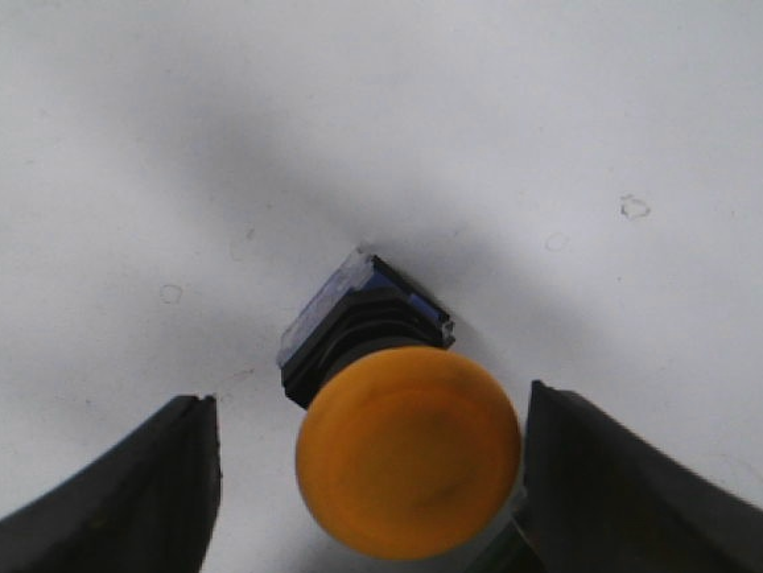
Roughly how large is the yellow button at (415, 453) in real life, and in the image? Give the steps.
True size ≈ 3.8 cm
Edge pixels: (297, 453), (519, 453)
Size in the image = 519 - 297 = 222 px
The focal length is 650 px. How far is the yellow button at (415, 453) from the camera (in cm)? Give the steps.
Depth = focal length × true size / size in the image = 650 × 3.8 / 222 = 11.1 cm
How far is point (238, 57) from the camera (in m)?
0.16
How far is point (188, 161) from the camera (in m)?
0.16
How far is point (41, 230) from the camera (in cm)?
16.2
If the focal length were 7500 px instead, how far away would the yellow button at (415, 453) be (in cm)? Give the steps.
Depth = focal length × true size / size in the image = 7500 × 3.8 / 222 = 128.4 cm
